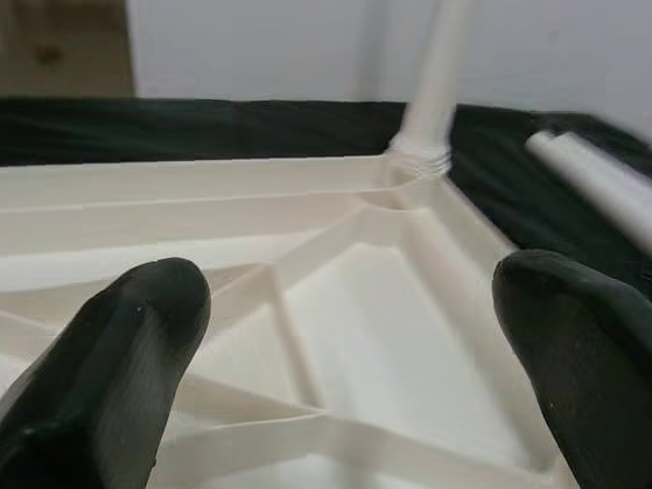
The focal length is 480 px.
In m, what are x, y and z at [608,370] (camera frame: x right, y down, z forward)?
(0.040, 0.018, 0.069)

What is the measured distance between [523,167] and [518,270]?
464 mm

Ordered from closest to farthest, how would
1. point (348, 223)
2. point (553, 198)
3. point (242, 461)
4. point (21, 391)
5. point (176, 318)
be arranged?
1. point (21, 391)
2. point (176, 318)
3. point (242, 461)
4. point (348, 223)
5. point (553, 198)

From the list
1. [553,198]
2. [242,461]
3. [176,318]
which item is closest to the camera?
[176,318]

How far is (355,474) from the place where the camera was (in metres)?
0.200

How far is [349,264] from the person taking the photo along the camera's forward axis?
1.039 feet

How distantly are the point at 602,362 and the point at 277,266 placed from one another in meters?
0.217

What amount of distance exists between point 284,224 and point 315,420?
0.142 meters

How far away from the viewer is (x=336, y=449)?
0.672ft

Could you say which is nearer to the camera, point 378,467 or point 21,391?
point 21,391

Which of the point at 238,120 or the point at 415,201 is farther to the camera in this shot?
the point at 238,120

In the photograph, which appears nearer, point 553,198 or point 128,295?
point 128,295

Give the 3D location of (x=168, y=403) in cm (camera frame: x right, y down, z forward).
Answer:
(-2.7, 2.7, 8.0)

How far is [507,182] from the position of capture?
1.565 feet

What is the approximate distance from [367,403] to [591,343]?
16.0 cm

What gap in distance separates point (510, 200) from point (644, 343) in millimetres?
404

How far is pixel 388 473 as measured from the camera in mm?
202

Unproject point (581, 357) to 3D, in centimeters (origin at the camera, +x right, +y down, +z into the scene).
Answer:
(4.0, 1.8, 7.5)

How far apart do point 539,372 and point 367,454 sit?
0.137 metres

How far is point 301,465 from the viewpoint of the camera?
19.8cm

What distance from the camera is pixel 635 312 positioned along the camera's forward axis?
0.069 metres

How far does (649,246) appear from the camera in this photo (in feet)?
1.303

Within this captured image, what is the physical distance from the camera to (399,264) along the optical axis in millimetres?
329
